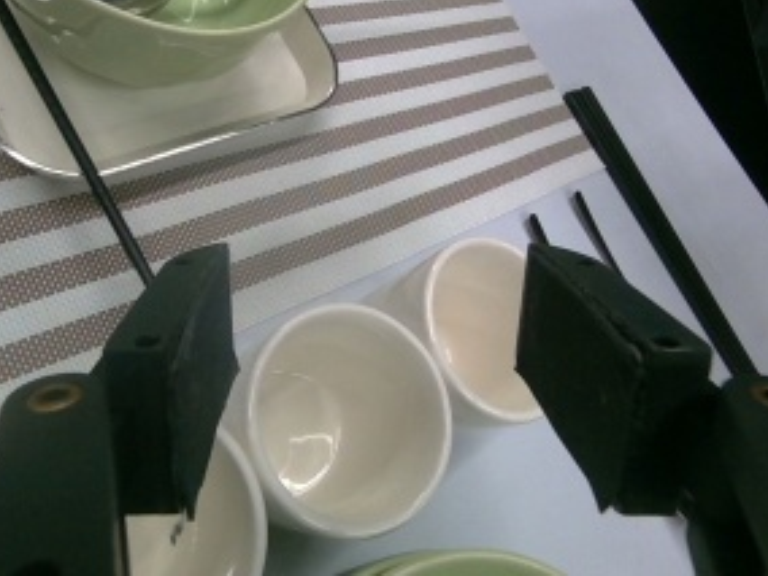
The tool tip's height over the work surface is 11.9 cm.
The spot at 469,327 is 2.5 cm above the work surface.
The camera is 21.2 cm above the work surface.
